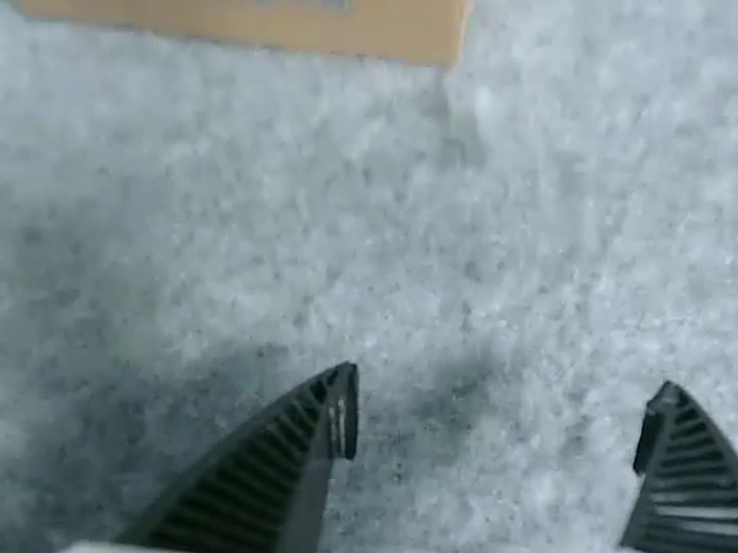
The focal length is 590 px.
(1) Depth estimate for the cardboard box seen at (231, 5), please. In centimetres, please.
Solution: ~19.1 centimetres
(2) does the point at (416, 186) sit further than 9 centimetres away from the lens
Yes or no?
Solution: yes
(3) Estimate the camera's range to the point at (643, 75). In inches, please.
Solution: ~7.6 inches
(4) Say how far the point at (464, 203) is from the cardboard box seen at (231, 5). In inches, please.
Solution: ~3.8 inches
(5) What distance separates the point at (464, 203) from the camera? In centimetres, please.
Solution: ~17.8 centimetres
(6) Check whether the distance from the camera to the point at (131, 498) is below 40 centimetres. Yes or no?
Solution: yes
